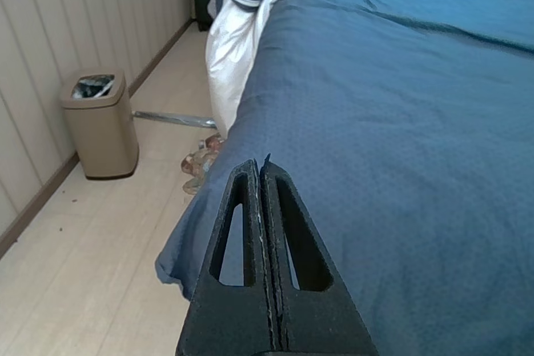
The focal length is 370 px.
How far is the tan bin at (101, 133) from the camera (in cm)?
104.0
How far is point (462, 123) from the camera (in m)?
0.362
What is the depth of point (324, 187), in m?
0.319
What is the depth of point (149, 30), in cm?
150.7
